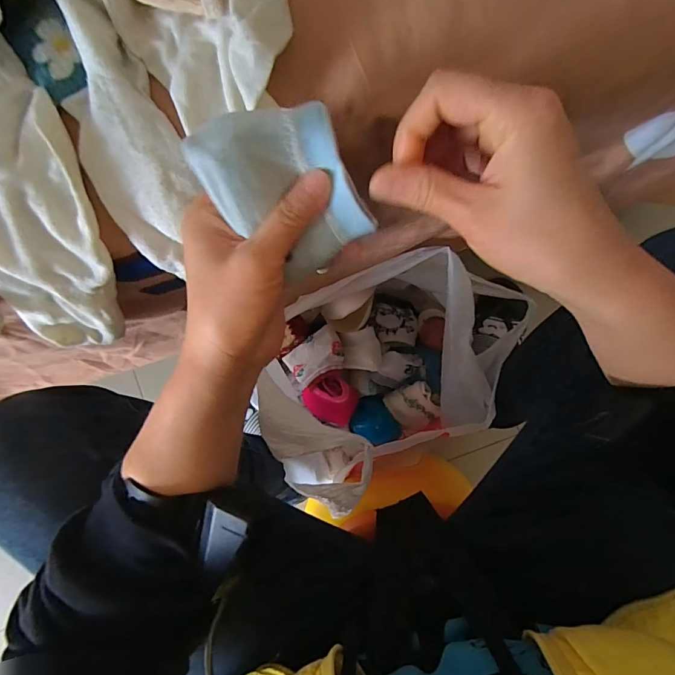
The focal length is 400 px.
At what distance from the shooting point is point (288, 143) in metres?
0.20

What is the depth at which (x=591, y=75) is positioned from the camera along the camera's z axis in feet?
0.86

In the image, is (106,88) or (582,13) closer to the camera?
(106,88)

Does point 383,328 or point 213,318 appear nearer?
point 213,318

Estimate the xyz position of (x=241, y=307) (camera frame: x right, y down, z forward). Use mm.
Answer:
(-51, -15, 214)

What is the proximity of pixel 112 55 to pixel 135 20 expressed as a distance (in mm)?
23

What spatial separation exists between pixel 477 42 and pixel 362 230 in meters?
0.14

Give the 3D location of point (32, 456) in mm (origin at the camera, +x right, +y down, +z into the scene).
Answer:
(-216, 85, 285)

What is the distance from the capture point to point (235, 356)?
222 mm

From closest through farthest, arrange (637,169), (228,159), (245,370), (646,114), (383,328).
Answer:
(228,159)
(245,370)
(646,114)
(637,169)
(383,328)

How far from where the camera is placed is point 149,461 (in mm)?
234

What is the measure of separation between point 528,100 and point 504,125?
12 mm

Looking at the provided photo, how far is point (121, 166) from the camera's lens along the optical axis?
0.24 meters

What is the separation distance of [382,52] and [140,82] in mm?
141

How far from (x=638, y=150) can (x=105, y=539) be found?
1.564 ft

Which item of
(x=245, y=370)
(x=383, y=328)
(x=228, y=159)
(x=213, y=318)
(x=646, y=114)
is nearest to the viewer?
(x=228, y=159)

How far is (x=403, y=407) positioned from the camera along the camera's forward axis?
631 mm

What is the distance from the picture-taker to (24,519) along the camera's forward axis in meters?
0.28

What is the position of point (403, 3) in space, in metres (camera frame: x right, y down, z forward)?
(0.038, -0.191, 0.236)

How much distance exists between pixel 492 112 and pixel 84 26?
8.35 inches

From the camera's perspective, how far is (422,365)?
652 mm

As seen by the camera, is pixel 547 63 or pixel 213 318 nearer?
pixel 213 318

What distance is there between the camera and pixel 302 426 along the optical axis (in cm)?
40.2
